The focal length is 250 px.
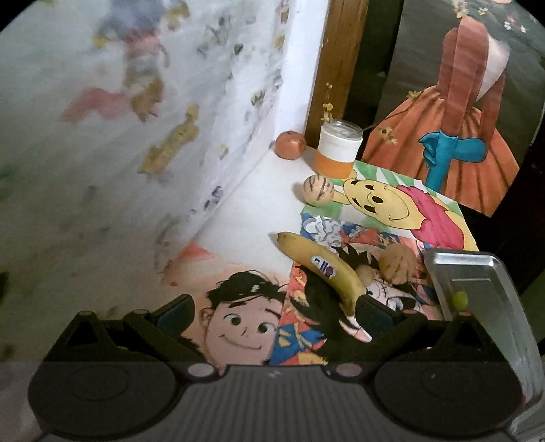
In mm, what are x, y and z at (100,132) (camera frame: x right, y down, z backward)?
(-84, -51, -94)

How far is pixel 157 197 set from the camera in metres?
0.164

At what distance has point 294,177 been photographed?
469 mm

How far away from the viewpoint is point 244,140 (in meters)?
0.299

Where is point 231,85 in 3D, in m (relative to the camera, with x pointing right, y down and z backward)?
(-0.048, -0.167, -0.240)

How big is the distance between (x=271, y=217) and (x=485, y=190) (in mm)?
836

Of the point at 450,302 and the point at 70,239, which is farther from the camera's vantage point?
the point at 450,302

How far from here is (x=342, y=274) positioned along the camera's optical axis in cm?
26.9

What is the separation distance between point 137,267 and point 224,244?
0.513ft

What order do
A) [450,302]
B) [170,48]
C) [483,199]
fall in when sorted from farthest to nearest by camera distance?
[483,199] > [450,302] > [170,48]

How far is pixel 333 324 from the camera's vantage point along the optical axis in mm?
255

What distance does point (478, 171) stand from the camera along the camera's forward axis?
2.097 feet

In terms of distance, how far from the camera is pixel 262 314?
252 millimetres

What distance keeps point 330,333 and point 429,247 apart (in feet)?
0.797

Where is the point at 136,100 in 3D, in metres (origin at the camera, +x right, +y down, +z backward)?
(-0.075, -0.074, -0.108)

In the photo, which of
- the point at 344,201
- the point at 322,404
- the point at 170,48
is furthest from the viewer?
the point at 344,201

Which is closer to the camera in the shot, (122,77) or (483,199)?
(122,77)

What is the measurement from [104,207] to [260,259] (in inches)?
8.30

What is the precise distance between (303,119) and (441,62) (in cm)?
48.0

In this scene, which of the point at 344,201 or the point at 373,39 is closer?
the point at 344,201

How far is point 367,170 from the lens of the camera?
533 millimetres

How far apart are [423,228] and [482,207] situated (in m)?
0.594

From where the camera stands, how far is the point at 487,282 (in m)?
0.314
